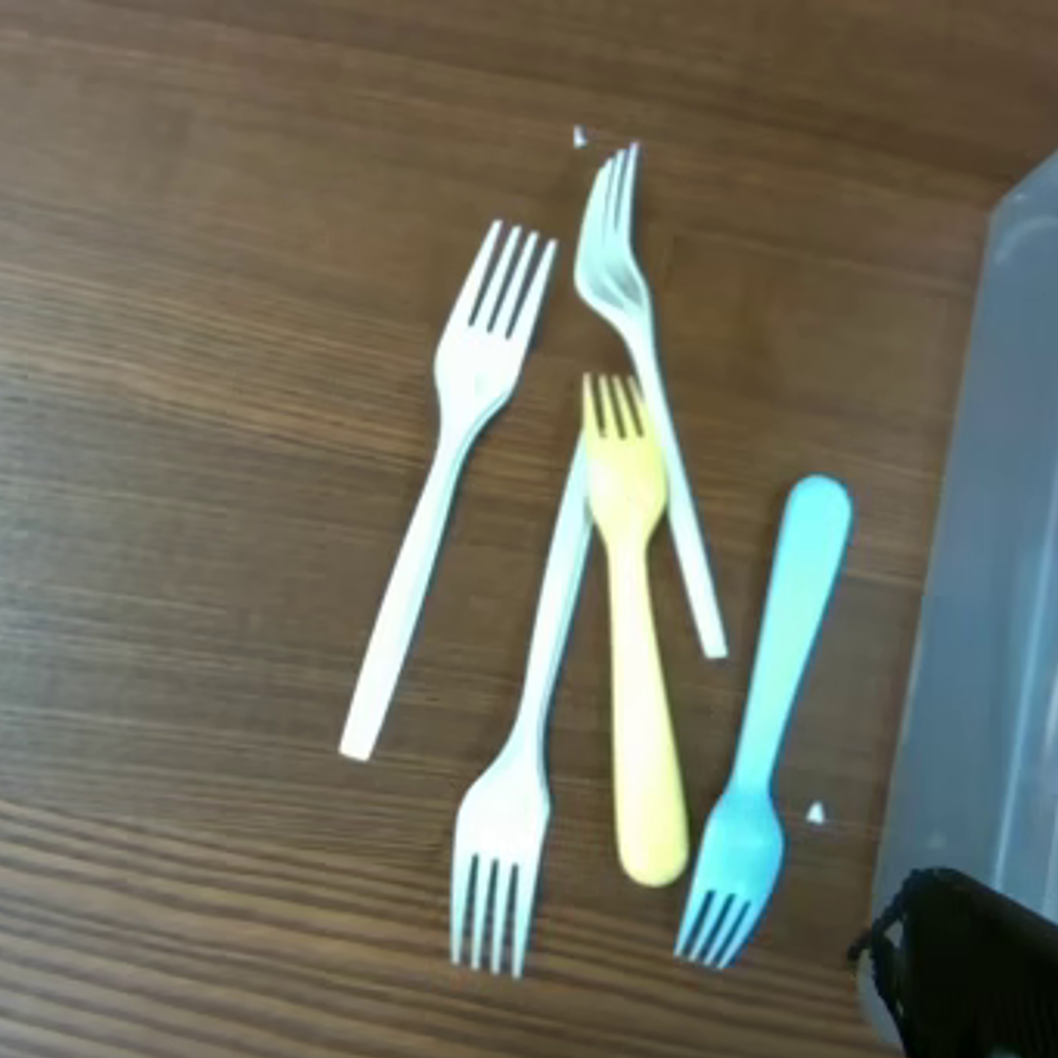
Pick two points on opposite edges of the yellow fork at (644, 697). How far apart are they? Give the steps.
Physical size ≈ 15.6 cm
Opposite edges: (619, 380), (659, 884)
Size in pixels = sqrt((659 - 619)^2 + (884 - 380)^2) = 506 px
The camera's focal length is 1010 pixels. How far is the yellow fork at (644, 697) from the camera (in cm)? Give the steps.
Depth = focal length * physical size / size in pixels = 1010 * 15.6 / 506 = 31.1 cm
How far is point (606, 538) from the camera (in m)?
0.31
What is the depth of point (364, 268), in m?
0.32
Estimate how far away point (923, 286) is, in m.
0.34
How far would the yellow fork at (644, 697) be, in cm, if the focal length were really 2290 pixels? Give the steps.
Depth = focal length * physical size / size in pixels = 2290 * 15.6 / 506 = 70.6 cm
